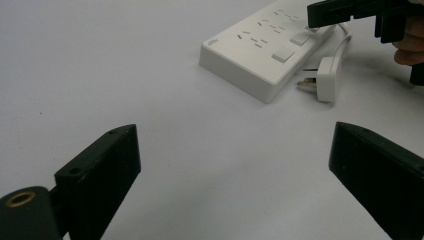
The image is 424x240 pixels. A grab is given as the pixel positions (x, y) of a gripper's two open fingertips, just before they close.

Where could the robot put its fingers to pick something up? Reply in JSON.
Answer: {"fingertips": [[296, 84], [338, 88]]}

